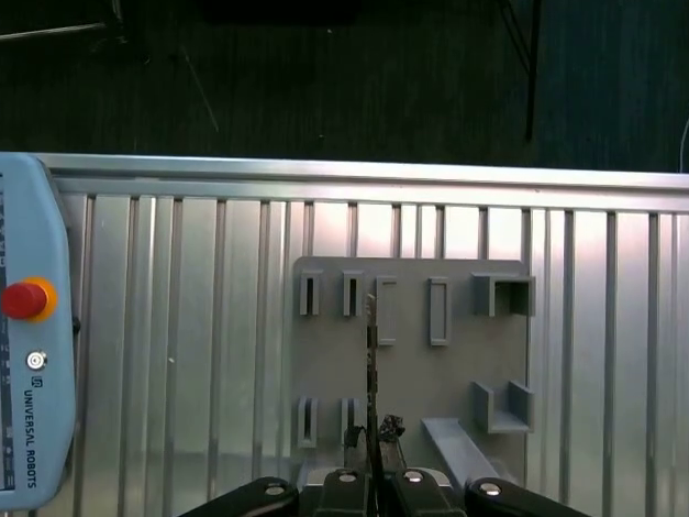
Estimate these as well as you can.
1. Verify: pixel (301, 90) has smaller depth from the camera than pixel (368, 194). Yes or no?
no
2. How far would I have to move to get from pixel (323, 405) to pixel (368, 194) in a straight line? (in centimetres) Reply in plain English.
About 19.1 cm apart.
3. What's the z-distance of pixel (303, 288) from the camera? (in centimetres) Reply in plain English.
Roughly 36.2 cm.
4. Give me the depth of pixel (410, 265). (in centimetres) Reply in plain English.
The depth is 38.4 cm.
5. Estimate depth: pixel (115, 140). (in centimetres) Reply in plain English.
118.8 cm, roughly.
